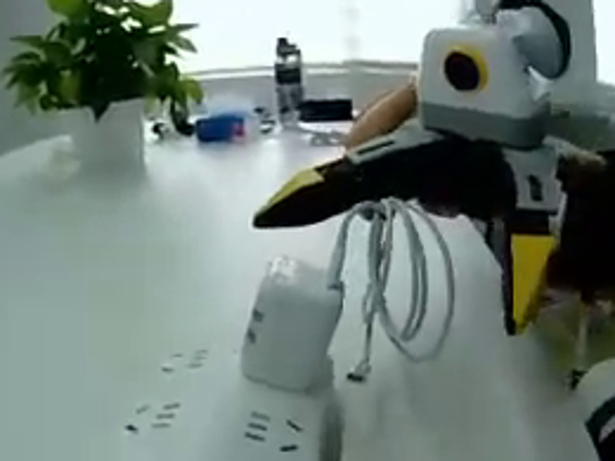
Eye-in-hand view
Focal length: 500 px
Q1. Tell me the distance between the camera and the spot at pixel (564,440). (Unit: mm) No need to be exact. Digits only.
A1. 220

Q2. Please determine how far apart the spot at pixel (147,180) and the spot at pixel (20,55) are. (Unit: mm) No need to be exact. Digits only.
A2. 413

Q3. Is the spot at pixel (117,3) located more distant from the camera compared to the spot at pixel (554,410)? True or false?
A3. true

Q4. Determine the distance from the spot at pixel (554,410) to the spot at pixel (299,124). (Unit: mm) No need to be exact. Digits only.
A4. 1161

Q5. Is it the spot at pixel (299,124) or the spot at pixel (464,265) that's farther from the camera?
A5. spot at pixel (299,124)

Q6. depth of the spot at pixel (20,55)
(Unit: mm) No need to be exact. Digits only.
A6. 824

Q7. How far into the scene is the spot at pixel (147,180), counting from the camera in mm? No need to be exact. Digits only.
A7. 750

